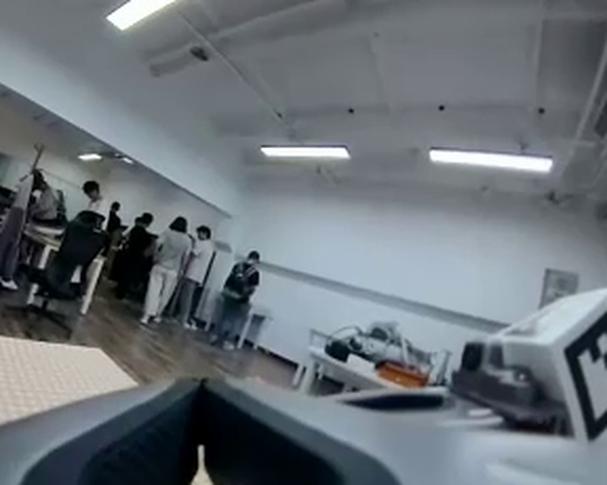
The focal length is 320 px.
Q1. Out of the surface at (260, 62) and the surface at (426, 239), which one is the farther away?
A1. The surface at (426, 239)

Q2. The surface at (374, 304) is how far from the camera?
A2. 4.59 m

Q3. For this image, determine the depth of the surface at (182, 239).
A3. 4.16 m

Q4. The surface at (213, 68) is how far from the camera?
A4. 3.43 m

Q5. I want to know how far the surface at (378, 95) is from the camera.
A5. 3.49 m

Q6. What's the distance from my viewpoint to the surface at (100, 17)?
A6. 2.72 m

